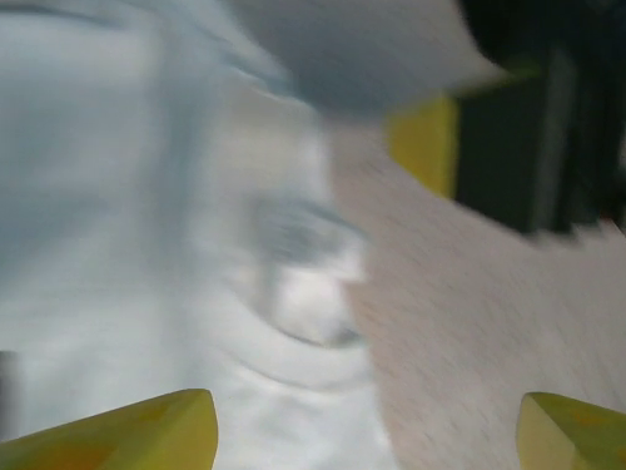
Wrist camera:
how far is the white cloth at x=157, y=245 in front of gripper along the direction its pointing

about 11.9 cm

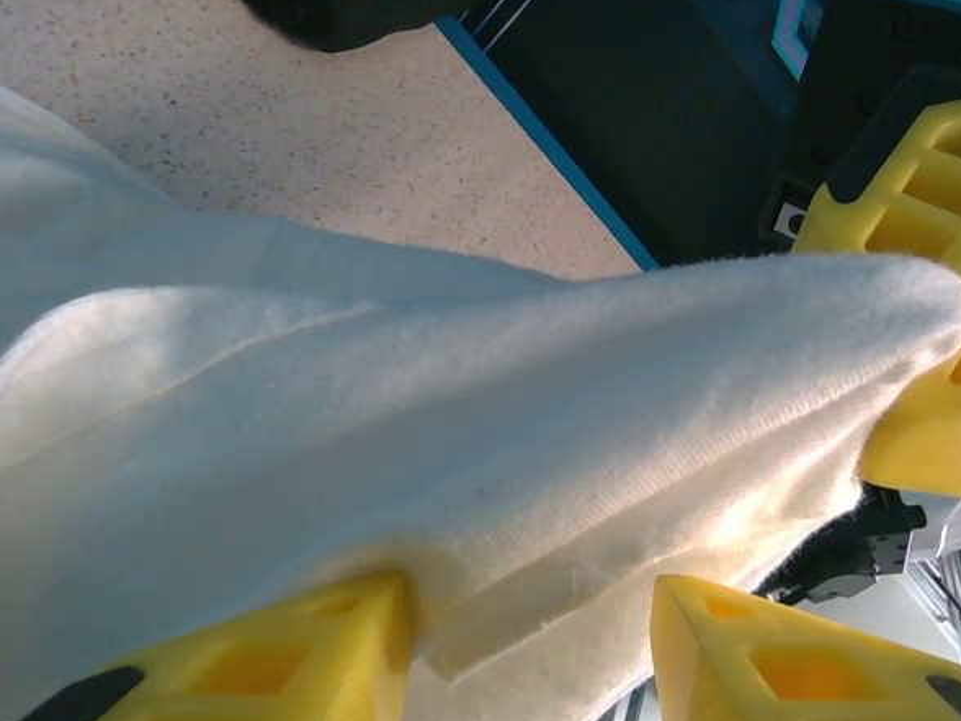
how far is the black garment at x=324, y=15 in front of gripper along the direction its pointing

about 38.9 cm

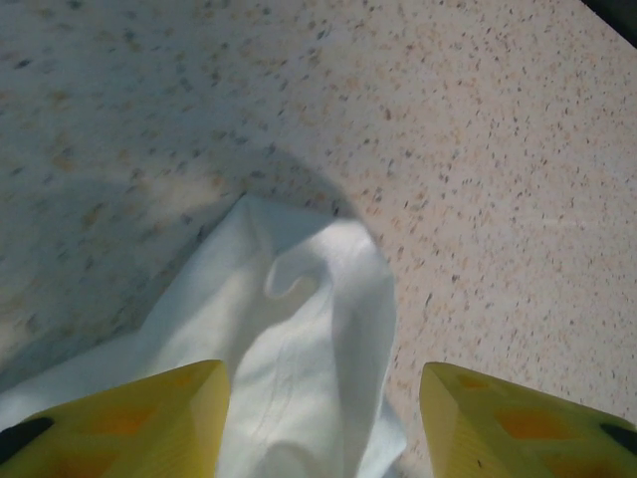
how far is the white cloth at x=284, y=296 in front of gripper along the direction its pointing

about 4.6 cm

